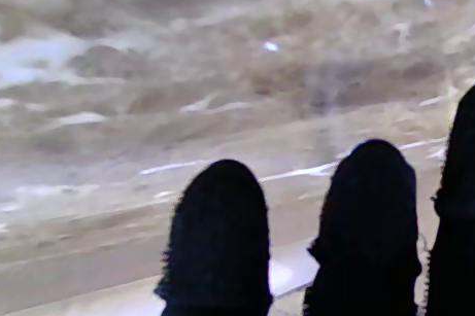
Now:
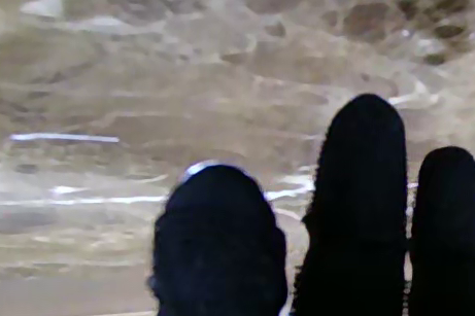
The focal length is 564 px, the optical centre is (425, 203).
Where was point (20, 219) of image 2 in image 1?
[113, 215]
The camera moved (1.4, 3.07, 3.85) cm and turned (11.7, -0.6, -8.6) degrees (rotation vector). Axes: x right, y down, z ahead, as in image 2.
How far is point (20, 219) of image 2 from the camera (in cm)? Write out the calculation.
Match in image 1: (113, 215)
Lens distortion: small
Corrected for the turn = (113, 215) rotated by (-11.7, 0.6, 8.6) degrees = (109, 284)
Shift in x = 109 - 20 = 89 px
Pixels from centre = 109 - 425 = -316 px
Depth = (focal length * move right - pixels from centre * move ahead) / shift = (564 * 1.4 - (-316) * 3.85) / 89 = (789.6 - (-1216.6)) / 89 = 2006.2 / 89 = 22.5 cm
